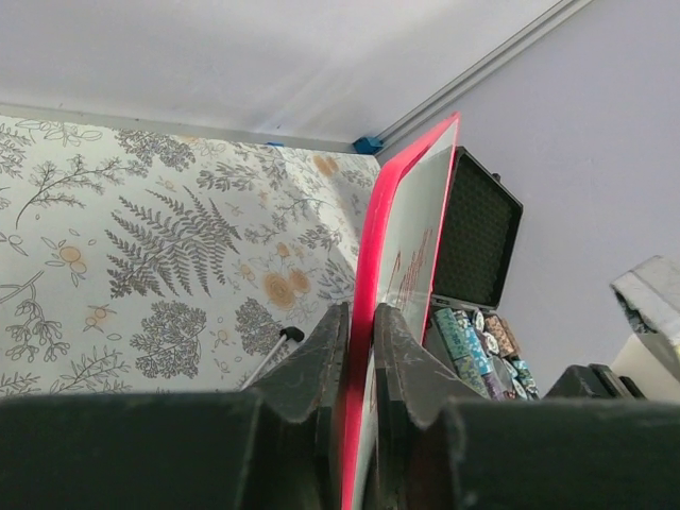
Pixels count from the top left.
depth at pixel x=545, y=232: 86.7 centimeters.
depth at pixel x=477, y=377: 57.4 centimeters.
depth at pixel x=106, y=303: 30.8 centimeters.
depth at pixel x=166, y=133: 46.6 centimeters.
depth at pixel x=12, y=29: 29.5 centimeters.
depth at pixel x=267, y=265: 46.3 centimeters.
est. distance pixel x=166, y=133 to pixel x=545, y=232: 70.5 centimeters.
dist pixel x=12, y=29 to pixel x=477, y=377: 55.6 centimeters.
